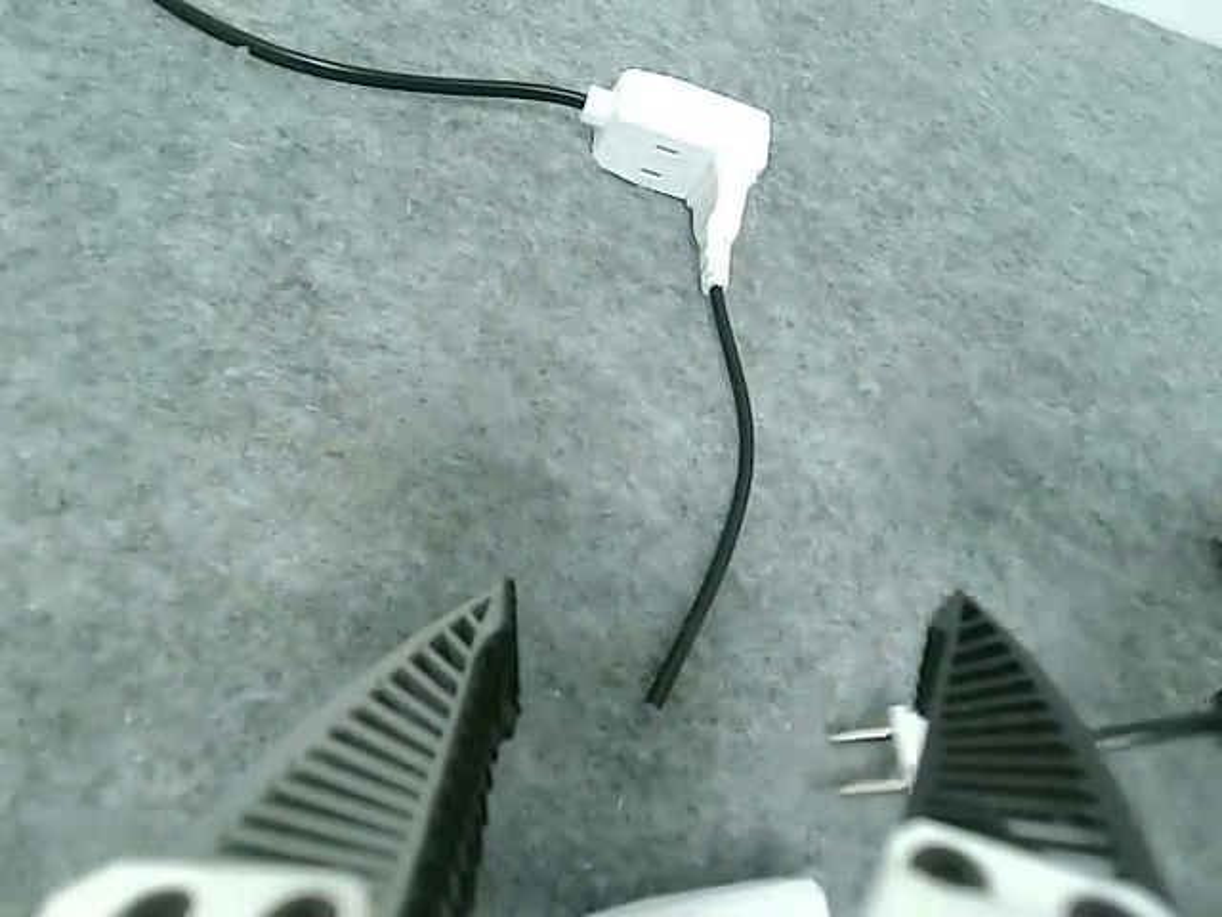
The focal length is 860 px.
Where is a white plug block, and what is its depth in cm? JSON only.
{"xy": [676, 138], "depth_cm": 25.6}
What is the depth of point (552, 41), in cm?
29.4
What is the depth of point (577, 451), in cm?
22.0
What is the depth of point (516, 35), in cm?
28.9
